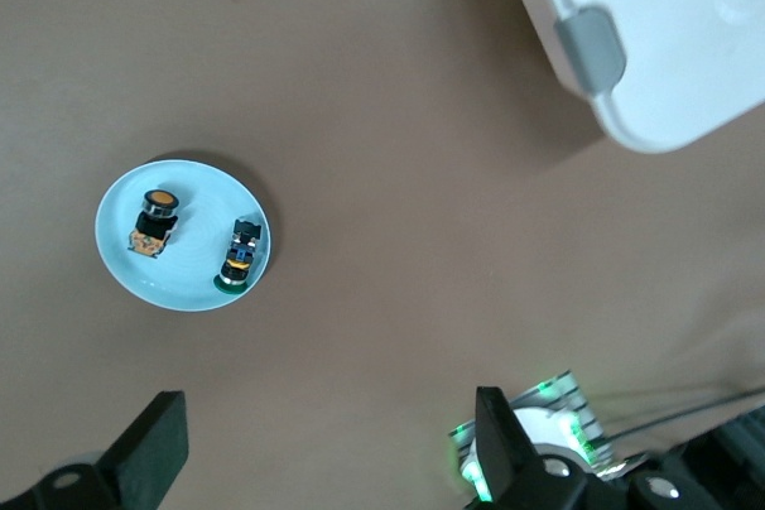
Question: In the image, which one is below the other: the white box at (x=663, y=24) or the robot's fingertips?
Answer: The robot's fingertips.

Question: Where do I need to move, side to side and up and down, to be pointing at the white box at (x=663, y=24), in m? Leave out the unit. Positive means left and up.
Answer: -0.229, 0.182

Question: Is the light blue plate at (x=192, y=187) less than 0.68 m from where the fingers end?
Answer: Yes.

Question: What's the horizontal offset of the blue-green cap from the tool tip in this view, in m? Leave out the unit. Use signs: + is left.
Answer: 0.143

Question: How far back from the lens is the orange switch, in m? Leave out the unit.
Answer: 0.510

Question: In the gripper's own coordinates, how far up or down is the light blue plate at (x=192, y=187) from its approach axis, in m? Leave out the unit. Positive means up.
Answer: 0.057

